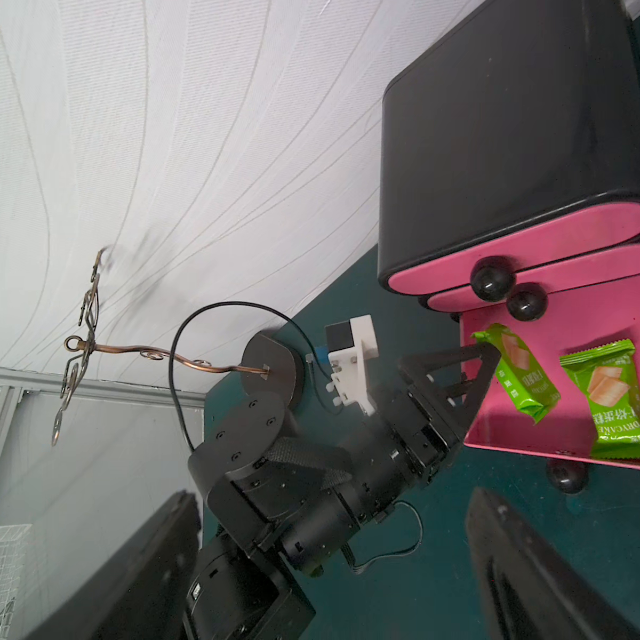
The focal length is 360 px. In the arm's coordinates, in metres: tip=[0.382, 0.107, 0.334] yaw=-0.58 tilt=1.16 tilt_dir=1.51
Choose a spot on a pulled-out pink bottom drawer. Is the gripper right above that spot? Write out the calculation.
Pulled-out pink bottom drawer: at (629, 308)
Spot straight below the gripper: (625, 510)
Gap right in the image ≈ 0.049 m
Gap up in the image ≈ 0.147 m
Image right, in the arm's axes = (cos(yaw), sin(yaw)) = (cos(-0.58), sin(-0.58)) = (0.836, -0.548)
Image up, in the arm's axes = (-sin(yaw), cos(yaw)) = (0.548, 0.836)
Move = gap right · image right + gap up · image up = 0.049 · (0.836, -0.548) + 0.147 · (0.548, 0.836) = (0.122, 0.096) m
Target = tip + move = (0.382, 0.107) + (0.122, 0.096) = (0.504, 0.203) m
Distance to move = √(0.122² + 0.096²) = 0.155 m
Lined up (within 0.02 m)? 0.155 ≥ 0.02, so no
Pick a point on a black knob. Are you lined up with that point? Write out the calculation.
Black knob: at (494, 276)
Spot straight below the gripper: (625, 510)
Gap right in the image ≈ -0.002 m
Gap up in the image ≈ 0.138 m
Image right, in the arm's axes = (cos(yaw), sin(yaw)) = (cos(-0.58), sin(-0.58)) = (0.836, -0.548)
Image up, in the arm's axes = (-sin(yaw), cos(yaw)) = (0.548, 0.836)
Move = gap right · image right + gap up · image up = -0.002 · (0.836, -0.548) + 0.138 · (0.548, 0.836) = (0.074, 0.116) m
Target = tip + move = (0.382, 0.107) + (0.074, 0.116) = (0.456, 0.223) m
Distance to move = √(0.074² + 0.116²) = 0.138 m
Lined up (within 0.02 m)? 0.138 ≥ 0.02, so no
